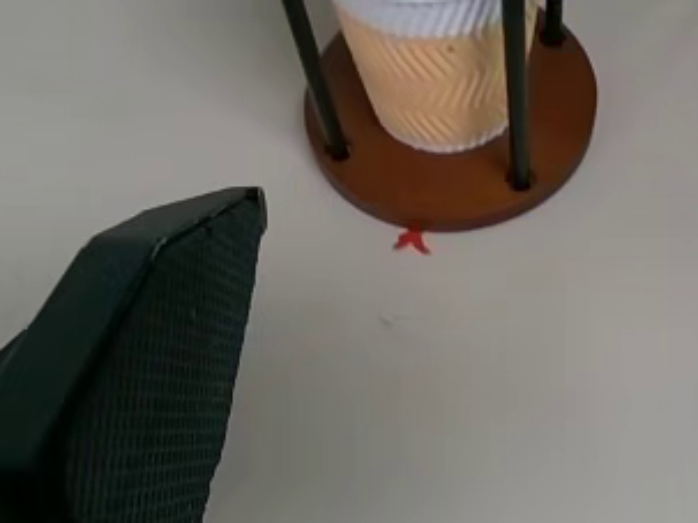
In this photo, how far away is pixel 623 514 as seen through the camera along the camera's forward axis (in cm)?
25.1

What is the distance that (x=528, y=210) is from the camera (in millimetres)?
298

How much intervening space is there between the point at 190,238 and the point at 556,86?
24.8 centimetres

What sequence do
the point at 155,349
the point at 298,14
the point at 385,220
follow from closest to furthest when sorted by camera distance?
the point at 155,349 < the point at 298,14 < the point at 385,220

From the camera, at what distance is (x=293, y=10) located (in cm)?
24.7

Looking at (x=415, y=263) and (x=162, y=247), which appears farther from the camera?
(x=415, y=263)

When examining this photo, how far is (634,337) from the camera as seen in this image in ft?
0.897

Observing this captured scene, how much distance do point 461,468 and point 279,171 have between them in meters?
0.120

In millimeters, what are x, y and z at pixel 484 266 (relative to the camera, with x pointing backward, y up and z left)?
(-292, -1, -44)

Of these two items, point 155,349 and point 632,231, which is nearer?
point 155,349

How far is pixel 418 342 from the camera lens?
28.4cm

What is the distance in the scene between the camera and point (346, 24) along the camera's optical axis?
0.830ft

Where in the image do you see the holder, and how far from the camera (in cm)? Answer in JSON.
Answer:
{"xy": [452, 194], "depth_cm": 29.6}

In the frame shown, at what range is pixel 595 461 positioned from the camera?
259 mm

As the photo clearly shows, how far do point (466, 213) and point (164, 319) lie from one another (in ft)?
0.726

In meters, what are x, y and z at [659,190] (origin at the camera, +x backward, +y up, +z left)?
(-0.294, 0.024, -0.104)

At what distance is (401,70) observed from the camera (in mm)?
258
